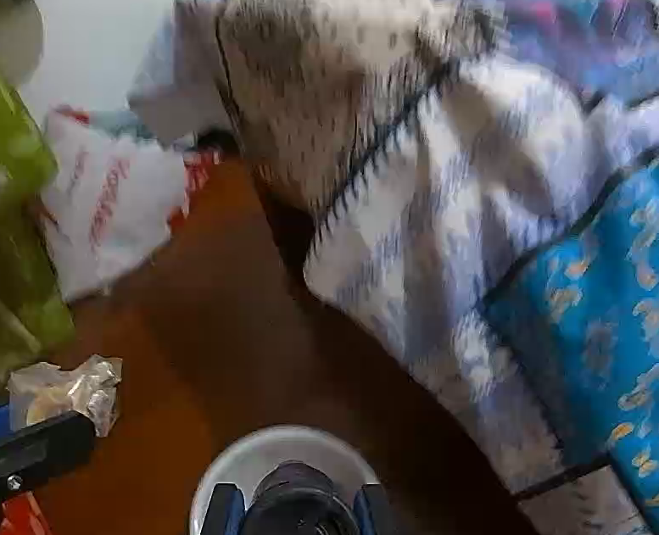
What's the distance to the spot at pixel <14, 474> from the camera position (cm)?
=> Roughly 11.9 cm
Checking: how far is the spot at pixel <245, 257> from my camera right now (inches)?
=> Roughly 33.8 in
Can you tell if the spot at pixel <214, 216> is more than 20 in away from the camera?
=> Yes
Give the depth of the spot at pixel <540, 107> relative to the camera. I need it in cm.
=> Roughly 26.9 cm
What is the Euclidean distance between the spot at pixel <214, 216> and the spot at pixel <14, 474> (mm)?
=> Roughly 826 mm
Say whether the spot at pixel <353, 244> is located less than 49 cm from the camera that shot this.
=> Yes
